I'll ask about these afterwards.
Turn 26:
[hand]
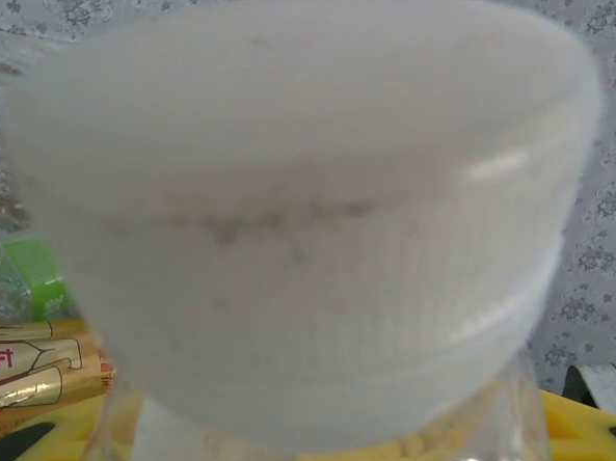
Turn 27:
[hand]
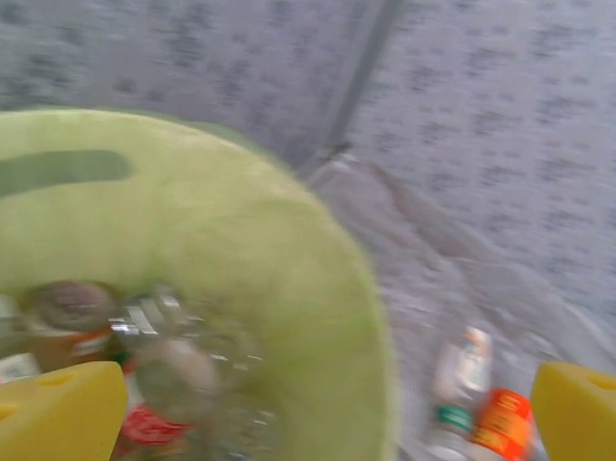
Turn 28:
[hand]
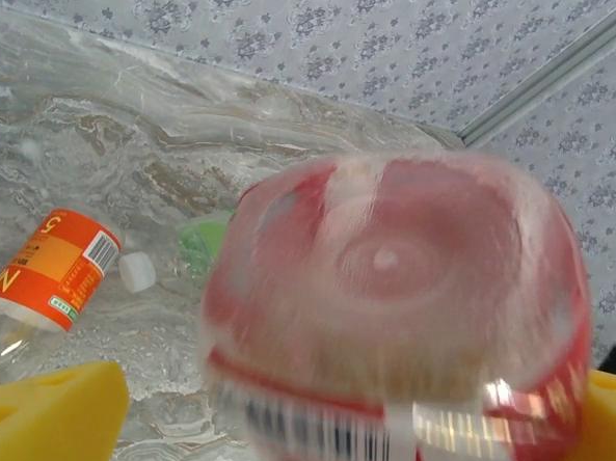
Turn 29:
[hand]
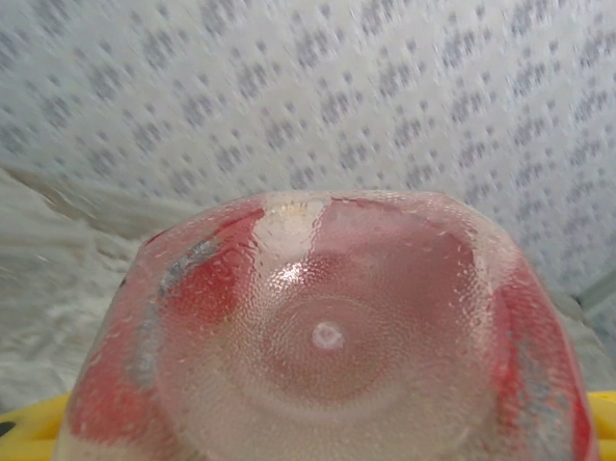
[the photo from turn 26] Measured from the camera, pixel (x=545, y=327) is 65.4cm away.
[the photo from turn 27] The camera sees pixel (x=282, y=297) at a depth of 27.2cm.
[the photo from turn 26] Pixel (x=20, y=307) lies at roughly 26.3cm from the camera.
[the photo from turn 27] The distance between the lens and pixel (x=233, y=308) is 31.9cm.
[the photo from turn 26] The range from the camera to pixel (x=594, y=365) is 60.7cm.
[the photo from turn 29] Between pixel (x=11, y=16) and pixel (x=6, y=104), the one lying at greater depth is pixel (x=6, y=104).
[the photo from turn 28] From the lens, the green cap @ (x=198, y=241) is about 36.4cm away.
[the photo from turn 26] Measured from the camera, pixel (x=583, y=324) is 61.4cm away.
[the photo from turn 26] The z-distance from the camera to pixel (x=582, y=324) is 61.5cm.
